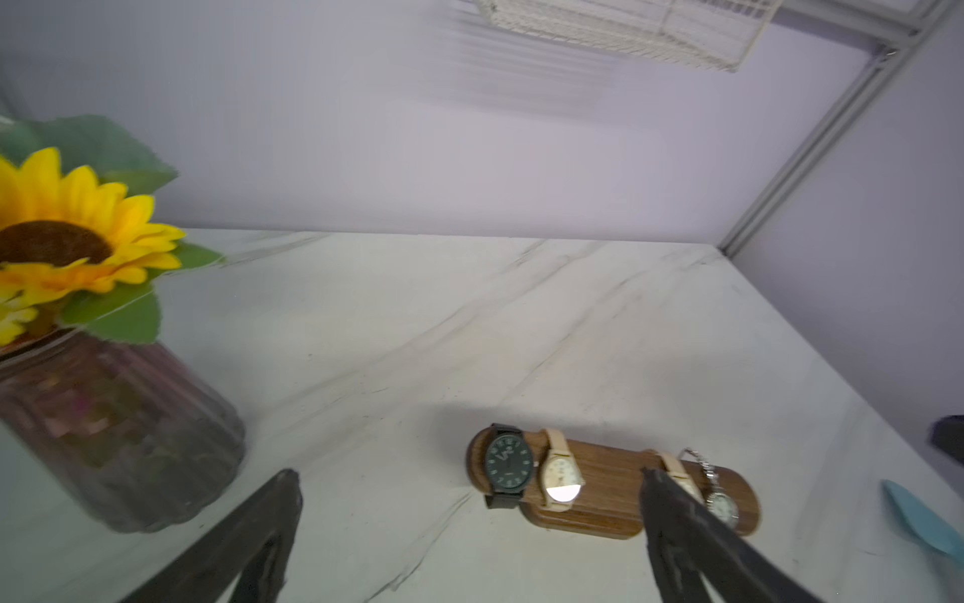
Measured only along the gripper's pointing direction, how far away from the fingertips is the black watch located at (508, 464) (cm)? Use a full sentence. The fingertips would draw level with the black watch located at (508, 464) after a forward move of 12.0 centimeters.
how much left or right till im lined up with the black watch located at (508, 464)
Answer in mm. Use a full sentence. The TCP must translate sideways to align with the black watch located at (508, 464), by 27 millimeters right.
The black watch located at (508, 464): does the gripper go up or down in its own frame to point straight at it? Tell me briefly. The gripper should go down.
